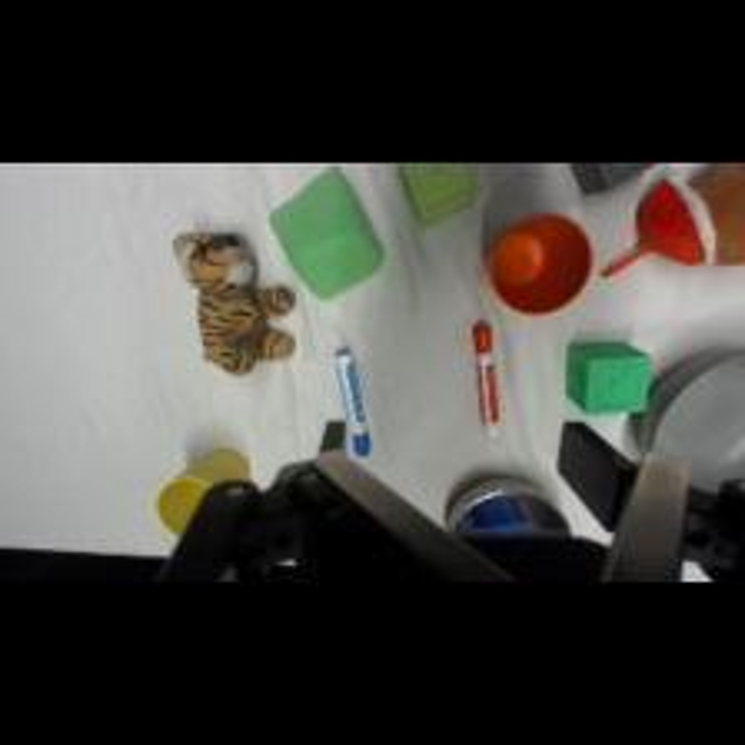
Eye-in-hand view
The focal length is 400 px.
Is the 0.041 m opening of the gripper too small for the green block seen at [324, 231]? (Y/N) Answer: Y
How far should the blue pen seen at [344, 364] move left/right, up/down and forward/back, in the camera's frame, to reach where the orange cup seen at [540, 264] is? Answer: right: 0.193 m / up: 0.096 m / back: 0.033 m
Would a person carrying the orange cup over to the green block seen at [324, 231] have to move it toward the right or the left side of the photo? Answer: left
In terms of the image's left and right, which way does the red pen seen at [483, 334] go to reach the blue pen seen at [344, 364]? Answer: left
